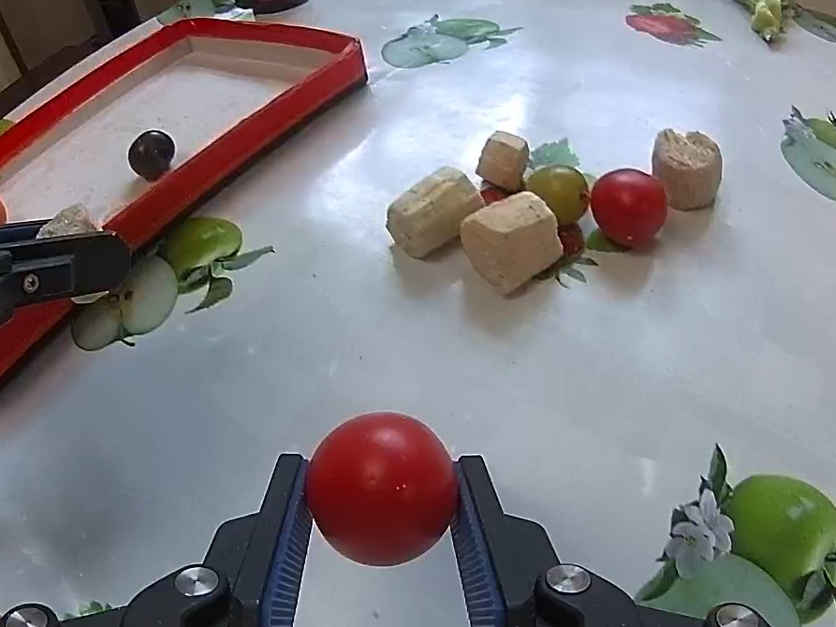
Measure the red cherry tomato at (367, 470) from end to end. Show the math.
Physical size ≈ 2.9 cm
Endpoints: (334, 429), (430, 547)
Size in pixels = √((430 - 334)² + (547 - 429)²) = 152 px
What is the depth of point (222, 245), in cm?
25.9
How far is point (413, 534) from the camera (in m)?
0.10
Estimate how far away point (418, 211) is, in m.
0.22
